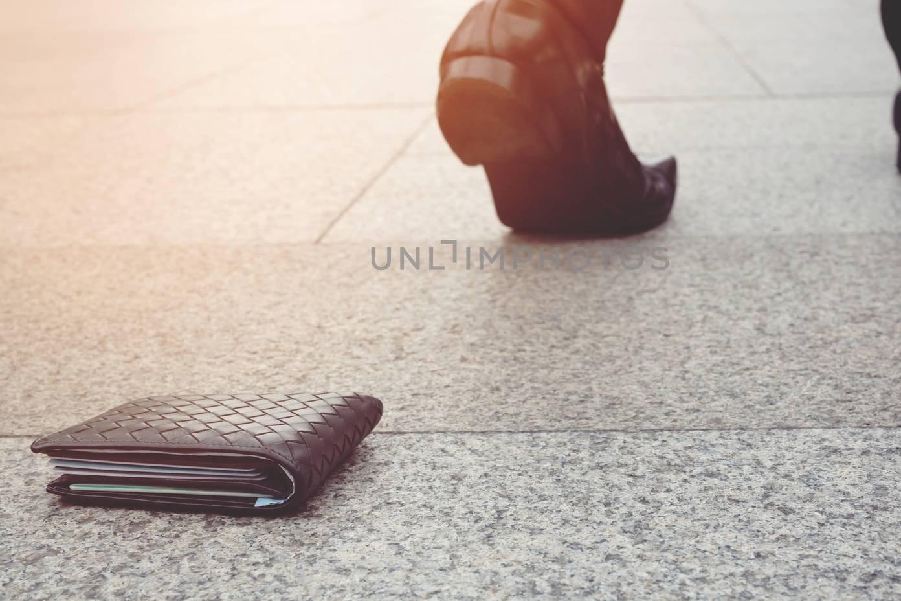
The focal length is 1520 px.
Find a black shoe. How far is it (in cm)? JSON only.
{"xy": [543, 122], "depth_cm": 111.2}
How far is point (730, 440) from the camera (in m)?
0.89
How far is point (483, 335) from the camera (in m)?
1.06
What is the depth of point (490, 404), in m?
0.95
